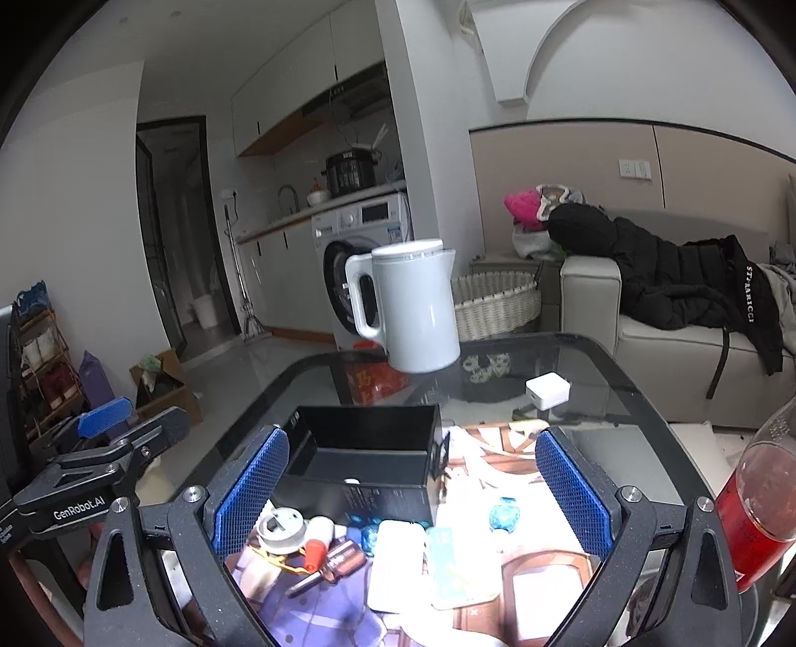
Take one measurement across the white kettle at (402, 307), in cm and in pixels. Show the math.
True size ≈ 19.3 cm
Opposite edges: (352, 310), (453, 304)
Size in pixels = √((453 - 352)² + (310 - 304)²) = 101 px
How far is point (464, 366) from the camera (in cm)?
54.5
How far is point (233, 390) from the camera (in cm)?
155.7
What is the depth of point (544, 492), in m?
0.261
